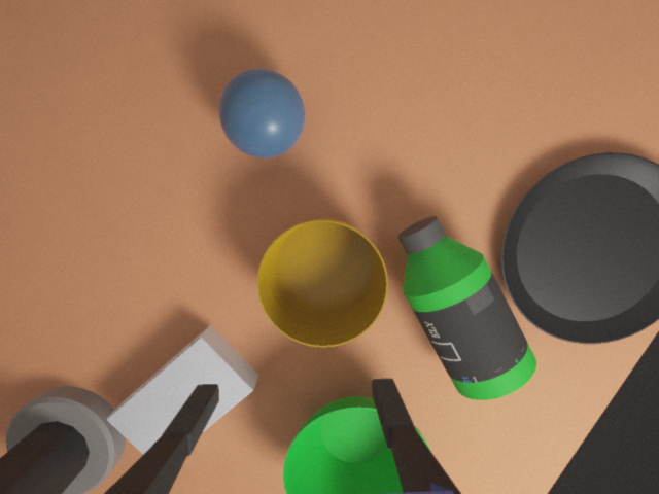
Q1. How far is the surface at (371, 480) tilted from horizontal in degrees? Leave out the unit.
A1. 59

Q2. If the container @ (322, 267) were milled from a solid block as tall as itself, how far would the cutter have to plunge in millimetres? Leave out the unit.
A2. 46

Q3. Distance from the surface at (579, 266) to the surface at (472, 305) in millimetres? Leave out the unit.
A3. 115

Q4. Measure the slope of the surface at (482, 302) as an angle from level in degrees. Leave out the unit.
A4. 22

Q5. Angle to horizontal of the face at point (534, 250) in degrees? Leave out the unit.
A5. 0

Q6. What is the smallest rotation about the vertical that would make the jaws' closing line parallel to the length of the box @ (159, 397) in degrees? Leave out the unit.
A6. 40

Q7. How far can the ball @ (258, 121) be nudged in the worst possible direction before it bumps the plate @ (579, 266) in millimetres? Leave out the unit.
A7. 162

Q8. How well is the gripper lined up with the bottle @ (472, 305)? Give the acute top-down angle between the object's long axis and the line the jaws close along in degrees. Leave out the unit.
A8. 62

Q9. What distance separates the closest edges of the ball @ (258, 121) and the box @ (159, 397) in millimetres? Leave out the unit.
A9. 139

